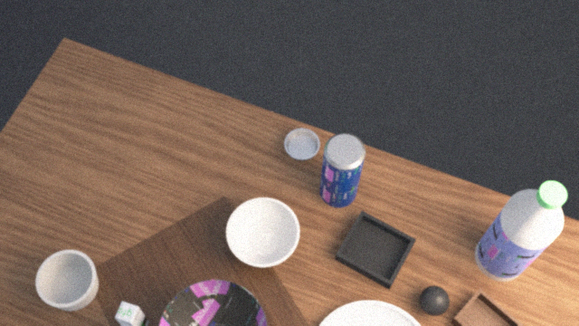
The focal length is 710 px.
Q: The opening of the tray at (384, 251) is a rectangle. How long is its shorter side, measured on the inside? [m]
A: Around 0.065 m
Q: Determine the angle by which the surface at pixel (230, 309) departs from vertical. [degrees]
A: Around 43 degrees
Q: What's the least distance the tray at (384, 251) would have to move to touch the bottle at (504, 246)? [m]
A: Around 0.085 m
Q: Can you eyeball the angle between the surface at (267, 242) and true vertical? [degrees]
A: Around 90 degrees
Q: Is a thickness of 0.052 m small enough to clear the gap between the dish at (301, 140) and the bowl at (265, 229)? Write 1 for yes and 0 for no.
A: 1
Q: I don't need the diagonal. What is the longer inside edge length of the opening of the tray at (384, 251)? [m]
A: Around 0.074 m
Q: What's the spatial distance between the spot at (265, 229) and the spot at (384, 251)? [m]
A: Around 0.167 m
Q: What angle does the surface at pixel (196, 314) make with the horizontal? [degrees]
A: Around 46 degrees
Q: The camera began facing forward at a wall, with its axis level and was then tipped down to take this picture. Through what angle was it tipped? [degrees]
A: Around 64 degrees
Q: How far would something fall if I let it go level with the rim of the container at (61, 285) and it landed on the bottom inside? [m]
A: Around 0.035 m
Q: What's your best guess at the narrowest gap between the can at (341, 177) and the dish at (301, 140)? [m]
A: Around 0.035 m
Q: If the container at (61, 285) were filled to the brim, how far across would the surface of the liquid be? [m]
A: Around 0.069 m
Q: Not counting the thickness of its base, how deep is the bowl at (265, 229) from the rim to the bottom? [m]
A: Around 0.038 m
